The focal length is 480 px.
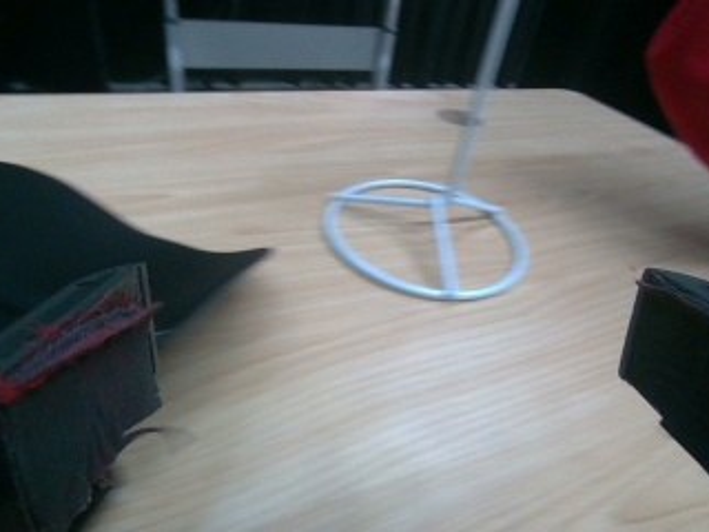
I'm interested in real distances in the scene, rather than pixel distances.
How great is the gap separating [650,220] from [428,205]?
0.211 m

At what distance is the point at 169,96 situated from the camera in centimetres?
46.5

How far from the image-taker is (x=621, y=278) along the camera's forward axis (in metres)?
0.327

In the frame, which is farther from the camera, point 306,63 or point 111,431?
point 306,63

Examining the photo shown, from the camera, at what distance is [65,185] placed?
0.874ft

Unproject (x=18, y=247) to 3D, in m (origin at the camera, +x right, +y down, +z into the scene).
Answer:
(-0.162, -0.009, 0.227)

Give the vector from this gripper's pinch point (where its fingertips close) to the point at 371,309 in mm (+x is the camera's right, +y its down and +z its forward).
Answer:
(2, 16, 153)

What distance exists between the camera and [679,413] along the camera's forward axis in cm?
7.9

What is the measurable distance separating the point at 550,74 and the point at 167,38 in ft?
3.928

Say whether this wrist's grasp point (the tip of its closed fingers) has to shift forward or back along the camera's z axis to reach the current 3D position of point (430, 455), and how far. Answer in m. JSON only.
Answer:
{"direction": "forward", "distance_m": 0.088}

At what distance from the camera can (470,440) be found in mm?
211

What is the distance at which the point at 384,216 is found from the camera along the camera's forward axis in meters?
0.347

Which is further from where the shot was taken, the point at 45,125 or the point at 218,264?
the point at 45,125

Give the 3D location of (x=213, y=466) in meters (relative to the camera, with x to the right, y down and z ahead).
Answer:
(-0.055, 0.078, 0.184)

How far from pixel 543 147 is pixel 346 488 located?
0.422 m

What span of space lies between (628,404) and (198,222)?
0.264m

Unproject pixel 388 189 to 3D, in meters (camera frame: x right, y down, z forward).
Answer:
(0.026, -0.060, 0.376)

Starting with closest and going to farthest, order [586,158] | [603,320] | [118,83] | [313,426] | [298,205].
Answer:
[313,426] → [603,320] → [298,205] → [586,158] → [118,83]

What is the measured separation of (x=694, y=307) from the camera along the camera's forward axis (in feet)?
0.249

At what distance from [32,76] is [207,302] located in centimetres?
190.0

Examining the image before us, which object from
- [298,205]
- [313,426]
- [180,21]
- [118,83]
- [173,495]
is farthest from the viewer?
[118,83]

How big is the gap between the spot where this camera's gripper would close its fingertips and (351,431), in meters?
0.111

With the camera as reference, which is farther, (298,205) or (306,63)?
(306,63)

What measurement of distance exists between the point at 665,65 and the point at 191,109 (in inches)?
15.03

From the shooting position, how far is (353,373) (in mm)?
230

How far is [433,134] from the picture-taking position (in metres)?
0.480

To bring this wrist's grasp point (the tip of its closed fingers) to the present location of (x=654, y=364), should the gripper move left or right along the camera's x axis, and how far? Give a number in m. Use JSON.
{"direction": "right", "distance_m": 0.045}
